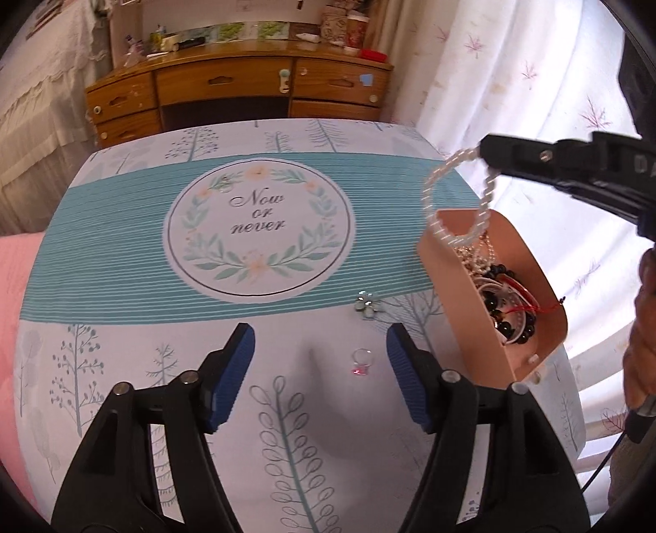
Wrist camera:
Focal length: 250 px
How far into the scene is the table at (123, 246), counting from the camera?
Close to 20.6cm.
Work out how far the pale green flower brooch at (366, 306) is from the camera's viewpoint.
It's 20.7cm away.
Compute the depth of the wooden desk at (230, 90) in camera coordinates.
That's 69.2cm.
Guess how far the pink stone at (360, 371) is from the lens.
The depth is 17.4cm.
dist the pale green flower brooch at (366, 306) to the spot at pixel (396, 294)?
Looks like 3.3cm.
